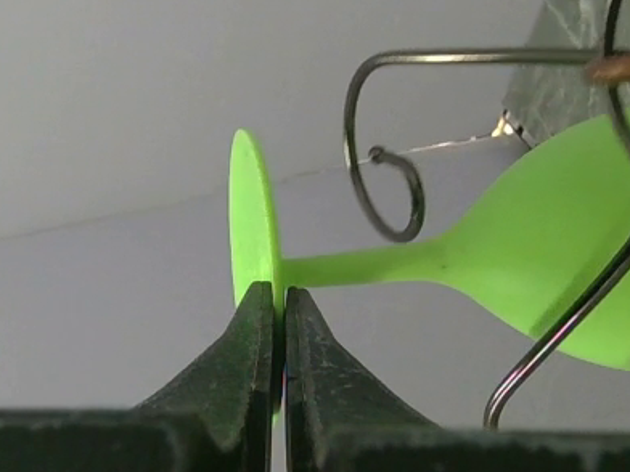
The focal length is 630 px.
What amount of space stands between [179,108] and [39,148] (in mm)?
110

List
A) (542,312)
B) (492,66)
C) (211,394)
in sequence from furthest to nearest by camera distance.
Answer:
(492,66) > (542,312) > (211,394)

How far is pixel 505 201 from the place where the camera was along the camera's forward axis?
0.550 ft

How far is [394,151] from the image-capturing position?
63.7 centimetres

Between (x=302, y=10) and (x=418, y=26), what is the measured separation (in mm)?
112

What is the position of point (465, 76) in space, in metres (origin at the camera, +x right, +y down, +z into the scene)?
(0.142, -0.152, 0.598)

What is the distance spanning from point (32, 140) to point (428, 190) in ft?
1.17

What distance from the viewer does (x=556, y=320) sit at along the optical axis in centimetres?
16.3

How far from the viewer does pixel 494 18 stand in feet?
1.82

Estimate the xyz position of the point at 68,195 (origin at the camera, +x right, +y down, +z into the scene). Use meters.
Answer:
(-0.203, -0.034, 0.507)

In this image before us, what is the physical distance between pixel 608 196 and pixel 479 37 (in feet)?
1.48

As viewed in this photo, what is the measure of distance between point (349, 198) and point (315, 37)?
0.518 ft

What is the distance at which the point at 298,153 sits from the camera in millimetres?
581

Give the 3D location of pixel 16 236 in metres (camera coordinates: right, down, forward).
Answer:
(-0.249, 0.001, 0.514)

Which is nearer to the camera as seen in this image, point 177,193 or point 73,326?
point 73,326

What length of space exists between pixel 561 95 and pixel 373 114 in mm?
168

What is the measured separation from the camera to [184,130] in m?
0.51

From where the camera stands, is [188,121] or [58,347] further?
[188,121]

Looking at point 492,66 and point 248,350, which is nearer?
point 248,350

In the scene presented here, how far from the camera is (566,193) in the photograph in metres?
0.16

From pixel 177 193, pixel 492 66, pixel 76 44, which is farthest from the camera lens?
pixel 492 66

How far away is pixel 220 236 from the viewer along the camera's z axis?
1.776ft

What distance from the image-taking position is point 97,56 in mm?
432
